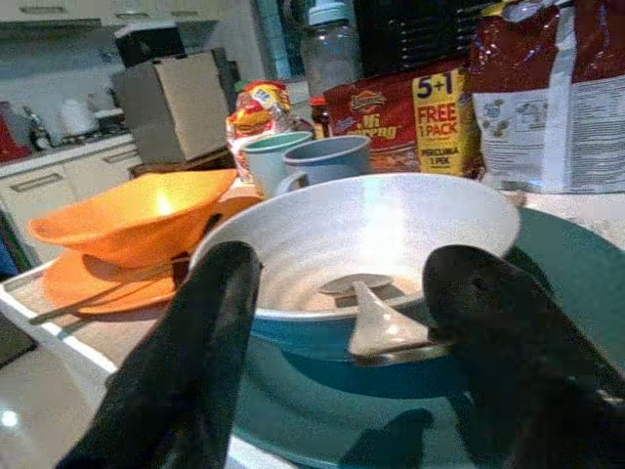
Which is closer to the camera if you compare the spoon at pixel (376, 321) and the white bowl at pixel (390, 220)?
Options: the spoon | the white bowl
Answer: the spoon
Tell me how far into the scene the spot at pixel (464, 198) sits, measured from the camera.
Options: 4.6 cm | 21.3 cm | 9.9 cm | 46.0 cm
Answer: 21.3 cm
What's the range from the camera to the spot at pixel (507, 303)?
Options: 3.6 cm | 14.2 cm | 7.1 cm | 28.4 cm
Answer: 7.1 cm
From this vantage point, how far off is the spot at pixel (445, 102)?
Options: 39.7 cm | 24.6 cm | 64.2 cm | 15.2 cm
Answer: 39.7 cm
Of the spot at pixel (239, 126) and the spot at pixel (173, 260), which has the smaller depth?
Options: the spot at pixel (173, 260) | the spot at pixel (239, 126)
Answer: the spot at pixel (173, 260)
Please estimate how far the spoon at pixel (376, 321) lies from the white bowl at pixel (390, 220).
Options: 32.9 cm | 15.0 cm | 72.2 cm
Answer: 15.0 cm
Checking: how far is the spot at pixel (298, 233) from my camera right now?
Options: 16.6 cm | 25.6 cm
Answer: 25.6 cm
